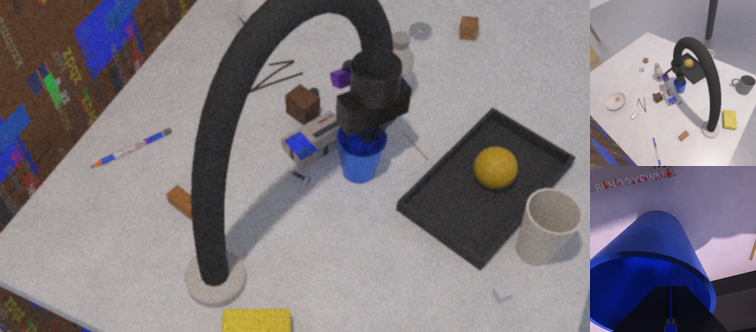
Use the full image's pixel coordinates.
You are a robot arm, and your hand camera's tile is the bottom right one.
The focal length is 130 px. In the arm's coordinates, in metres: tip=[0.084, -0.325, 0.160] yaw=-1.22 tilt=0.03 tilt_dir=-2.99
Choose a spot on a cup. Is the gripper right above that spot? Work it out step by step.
Cup: at (639, 274)
Spot straight below the gripper: (671, 238)
Offset right in the image ≈ -0.030 m
Offset up in the image ≈ -0.022 m
Image right, in the arm's axes = (cos(yaw), sin(yaw)) = (cos(-1.22), sin(-1.22)) = (0.344, -0.939)
Image up, in the arm's axes = (-sin(yaw), cos(yaw)) = (0.939, 0.344)
Move = offset right * image right + offset up * image up = -0.030 * (0.344, -0.939) + (-0.022) * (0.939, 0.344) = (-0.031, 0.021) m
Goal = tip + move = (0.084, -0.325) + (-0.031, 0.021) = (0.053, -0.304) m
Distance to move = sqrt((-0.031)^2 + 0.021^2) = 0.037 m
Lined up (within 0.02 m)? 0.037 >= 0.02, so no
